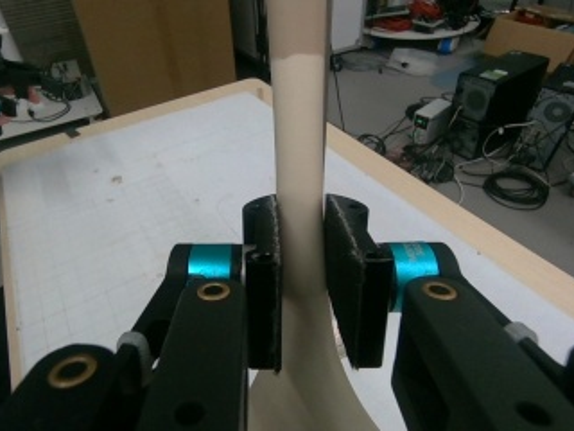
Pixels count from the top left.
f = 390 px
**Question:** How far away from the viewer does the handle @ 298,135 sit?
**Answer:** around 0.10 metres

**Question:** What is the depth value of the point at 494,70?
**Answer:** around 1.63 metres

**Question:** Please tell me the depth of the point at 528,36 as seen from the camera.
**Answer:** around 2.22 metres

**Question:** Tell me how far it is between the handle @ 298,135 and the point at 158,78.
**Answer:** around 2.18 metres

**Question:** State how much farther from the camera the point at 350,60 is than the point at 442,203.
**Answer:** around 2.17 metres

